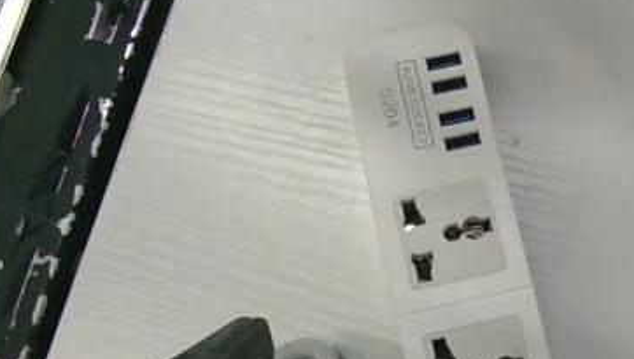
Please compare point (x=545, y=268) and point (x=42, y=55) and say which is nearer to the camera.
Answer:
Point (x=545, y=268).
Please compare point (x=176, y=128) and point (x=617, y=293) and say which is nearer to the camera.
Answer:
Point (x=617, y=293).
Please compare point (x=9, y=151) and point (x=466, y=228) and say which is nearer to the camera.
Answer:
Point (x=466, y=228).
